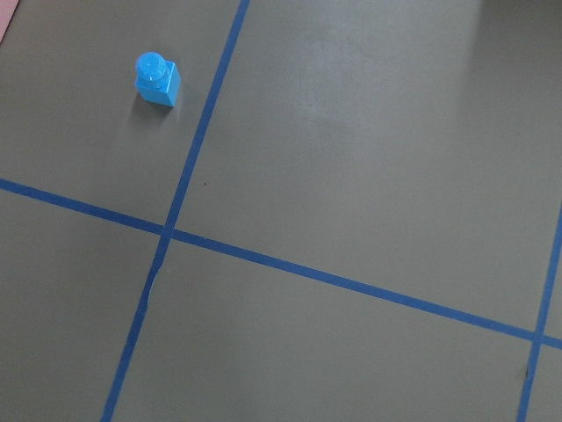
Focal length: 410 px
Looking through the camera, point (x=2, y=329) is about 380 millimeters away.
The range from the camera to point (x=357, y=18) is 443 millimeters.
In the real scene, point (x=493, y=138) and point (x=393, y=388) are separated by 286 millimeters, point to point.
From the viewpoint of this photo, point (x=493, y=138) is 444 millimeters away.
Point (x=393, y=388) appears at a camera distance of 408 millimeters.
The distance from the camera to point (x=300, y=141) is 424 millimeters.
From the look of it, point (x=515, y=187) is 440 millimeters from the camera.
distance from point (x=357, y=18) to point (x=3, y=12) is roughly 358 millimeters
